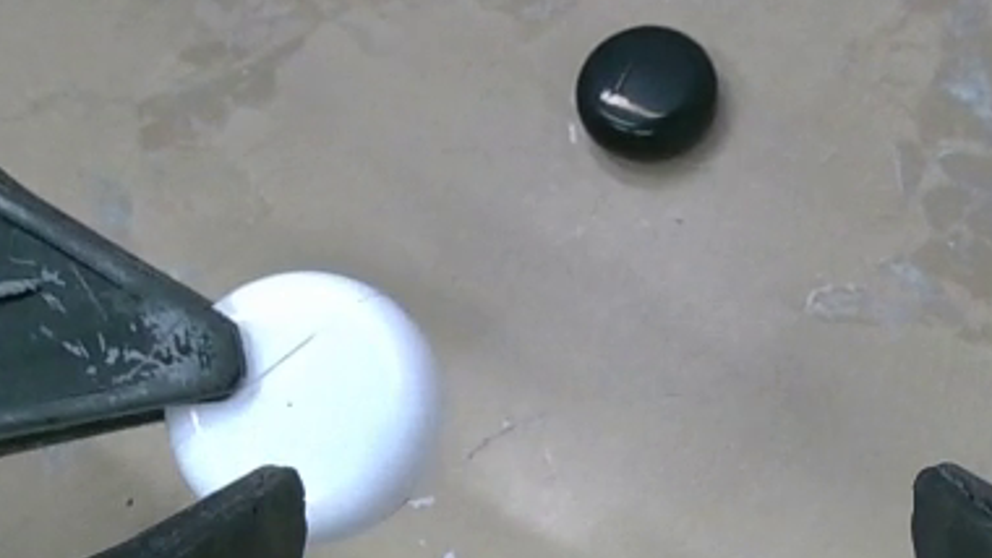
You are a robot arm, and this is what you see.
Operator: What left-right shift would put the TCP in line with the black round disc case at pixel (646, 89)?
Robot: 1.2 centimeters right
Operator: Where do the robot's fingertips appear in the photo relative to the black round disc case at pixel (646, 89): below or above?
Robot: below
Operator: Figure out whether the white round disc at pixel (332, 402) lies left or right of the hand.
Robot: left
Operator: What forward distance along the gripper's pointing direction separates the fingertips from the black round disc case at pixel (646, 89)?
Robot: 21.1 centimeters
